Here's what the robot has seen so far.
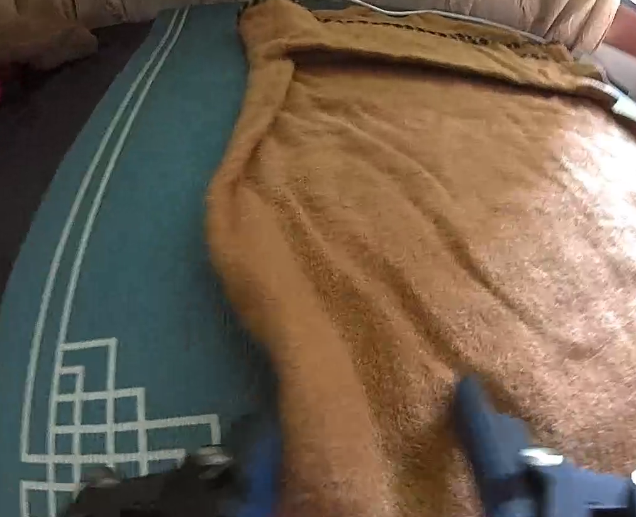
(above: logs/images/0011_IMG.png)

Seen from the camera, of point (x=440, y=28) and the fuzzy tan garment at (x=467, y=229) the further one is point (x=440, y=28).
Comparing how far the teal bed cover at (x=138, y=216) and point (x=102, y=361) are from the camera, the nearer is point (x=102, y=361).
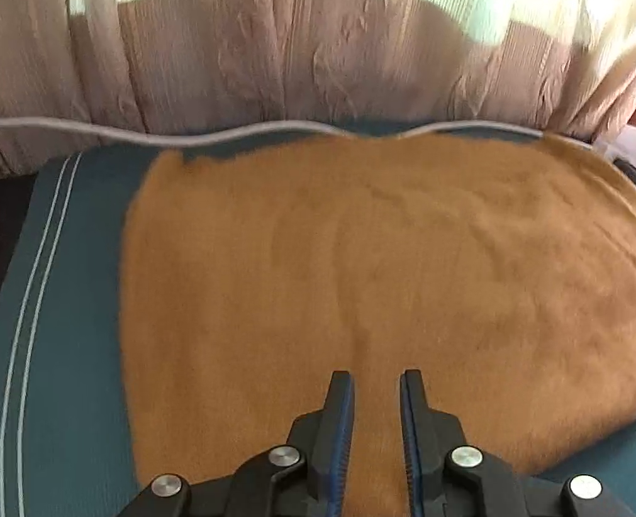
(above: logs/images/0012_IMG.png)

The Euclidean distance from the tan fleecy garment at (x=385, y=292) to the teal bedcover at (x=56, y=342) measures 20.1 cm.
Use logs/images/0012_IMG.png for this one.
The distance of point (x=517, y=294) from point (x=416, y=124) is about 28.3 cm.
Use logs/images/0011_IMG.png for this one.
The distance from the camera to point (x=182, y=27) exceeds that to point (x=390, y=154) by 19.5 cm.
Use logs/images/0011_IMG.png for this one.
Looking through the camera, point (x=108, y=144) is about 23.0 cm away.
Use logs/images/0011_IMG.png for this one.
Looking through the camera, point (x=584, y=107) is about 32.7 cm away.
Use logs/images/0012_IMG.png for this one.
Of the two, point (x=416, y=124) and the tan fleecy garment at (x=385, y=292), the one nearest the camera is the tan fleecy garment at (x=385, y=292).
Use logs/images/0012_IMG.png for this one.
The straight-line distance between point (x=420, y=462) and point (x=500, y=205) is 25.4 cm.
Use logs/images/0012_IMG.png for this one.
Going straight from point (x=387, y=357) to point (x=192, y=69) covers 32.5 cm.
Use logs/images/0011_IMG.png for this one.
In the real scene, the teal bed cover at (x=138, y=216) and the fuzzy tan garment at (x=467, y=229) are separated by 16.5 cm, point to point.
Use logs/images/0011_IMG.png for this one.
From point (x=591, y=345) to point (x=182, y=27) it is 52.3 cm.
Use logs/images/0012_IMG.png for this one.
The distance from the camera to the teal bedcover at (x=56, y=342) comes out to 19.4 cm.
